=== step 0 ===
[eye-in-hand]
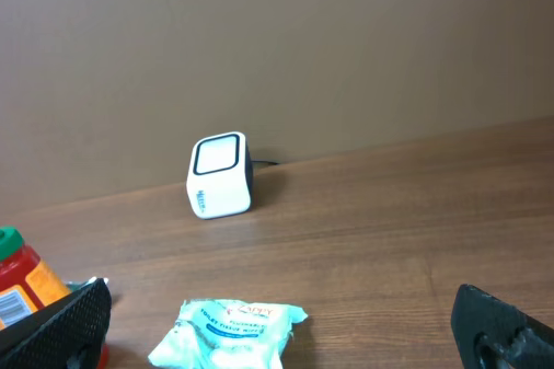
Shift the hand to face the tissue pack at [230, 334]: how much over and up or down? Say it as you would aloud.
left by four centimetres, down by seventeen centimetres
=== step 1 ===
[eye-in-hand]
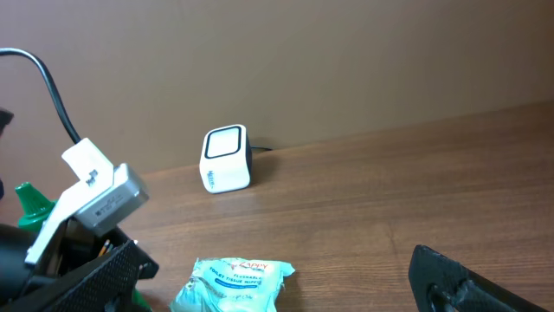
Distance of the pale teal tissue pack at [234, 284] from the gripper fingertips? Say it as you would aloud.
twenty-two centimetres
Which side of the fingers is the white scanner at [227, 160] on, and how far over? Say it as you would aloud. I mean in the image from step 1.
left by nine centimetres
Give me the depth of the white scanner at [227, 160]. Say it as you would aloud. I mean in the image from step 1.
fifty-one centimetres
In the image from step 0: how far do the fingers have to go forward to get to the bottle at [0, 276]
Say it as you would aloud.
thirteen centimetres
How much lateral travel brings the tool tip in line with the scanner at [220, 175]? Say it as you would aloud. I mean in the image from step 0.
left by nine centimetres
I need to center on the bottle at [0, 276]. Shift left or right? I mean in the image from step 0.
left
